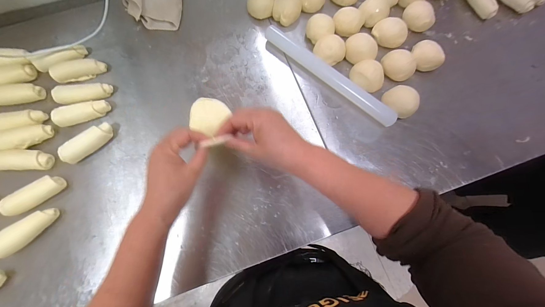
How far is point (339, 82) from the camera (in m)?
0.475
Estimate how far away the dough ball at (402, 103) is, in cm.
46.0
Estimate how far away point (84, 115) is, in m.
0.436
